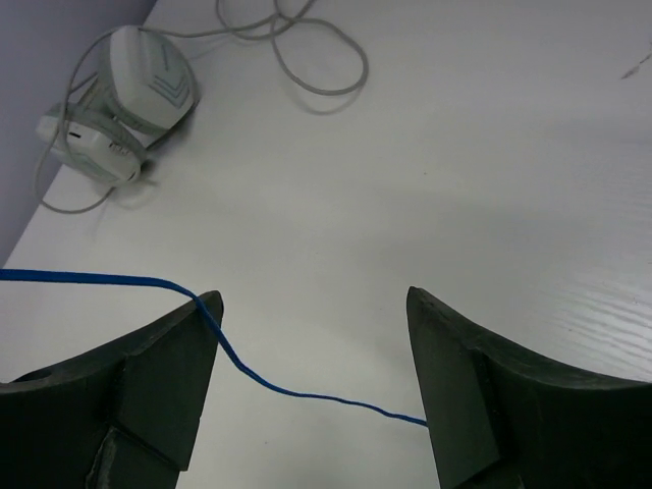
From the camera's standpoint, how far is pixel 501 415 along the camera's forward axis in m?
0.070

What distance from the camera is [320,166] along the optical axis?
1.039 ft

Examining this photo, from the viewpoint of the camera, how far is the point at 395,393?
0.224 m

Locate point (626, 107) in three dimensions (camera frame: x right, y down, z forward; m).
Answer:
(0.162, -0.076, 0.216)

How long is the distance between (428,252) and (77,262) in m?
0.410

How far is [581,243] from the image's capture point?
0.204 metres

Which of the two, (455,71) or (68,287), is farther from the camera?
(68,287)

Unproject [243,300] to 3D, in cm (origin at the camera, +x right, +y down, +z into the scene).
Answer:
(-6.4, 4.0, 30.7)

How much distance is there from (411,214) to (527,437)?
8.14 inches

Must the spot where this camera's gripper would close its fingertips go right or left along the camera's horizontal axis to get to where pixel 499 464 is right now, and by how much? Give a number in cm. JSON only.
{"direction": "right", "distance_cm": 3.6}

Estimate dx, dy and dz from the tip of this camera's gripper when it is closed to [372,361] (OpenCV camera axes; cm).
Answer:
(3.1, 4.8, 8.9)

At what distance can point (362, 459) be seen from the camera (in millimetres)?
220

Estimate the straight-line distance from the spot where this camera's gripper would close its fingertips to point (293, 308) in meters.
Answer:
0.135

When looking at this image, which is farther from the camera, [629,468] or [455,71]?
[455,71]

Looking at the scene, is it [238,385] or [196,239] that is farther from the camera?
[196,239]

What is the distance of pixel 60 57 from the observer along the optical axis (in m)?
0.604

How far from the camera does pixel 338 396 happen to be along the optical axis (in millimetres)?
240

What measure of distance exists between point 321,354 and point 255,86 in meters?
0.280

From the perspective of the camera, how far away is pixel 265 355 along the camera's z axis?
0.914 feet

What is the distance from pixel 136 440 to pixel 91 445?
17mm

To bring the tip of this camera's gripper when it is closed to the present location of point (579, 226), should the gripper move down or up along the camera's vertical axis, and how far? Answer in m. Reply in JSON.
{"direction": "up", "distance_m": 0.030}

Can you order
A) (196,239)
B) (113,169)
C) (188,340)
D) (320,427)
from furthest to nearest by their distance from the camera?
(113,169) → (196,239) → (320,427) → (188,340)

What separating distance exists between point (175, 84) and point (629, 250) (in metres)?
0.404

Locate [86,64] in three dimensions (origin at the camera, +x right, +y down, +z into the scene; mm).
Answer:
(-382, -289, 628)

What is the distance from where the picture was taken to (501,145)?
245 mm

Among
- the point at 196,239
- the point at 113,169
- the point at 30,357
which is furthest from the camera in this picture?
the point at 30,357

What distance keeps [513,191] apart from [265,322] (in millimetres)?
184
